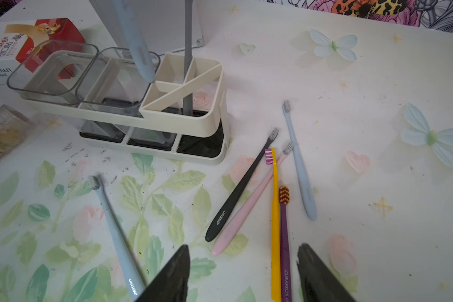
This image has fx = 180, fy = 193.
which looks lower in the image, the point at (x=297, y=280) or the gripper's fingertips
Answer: The point at (x=297, y=280).
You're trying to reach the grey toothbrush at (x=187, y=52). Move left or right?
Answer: Left.
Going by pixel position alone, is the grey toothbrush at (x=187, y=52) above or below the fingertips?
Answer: Above.
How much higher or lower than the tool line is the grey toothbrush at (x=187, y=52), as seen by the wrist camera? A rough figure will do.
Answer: 9 cm up.
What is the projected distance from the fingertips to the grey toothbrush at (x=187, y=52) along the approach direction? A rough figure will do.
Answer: Roughly 16 cm.
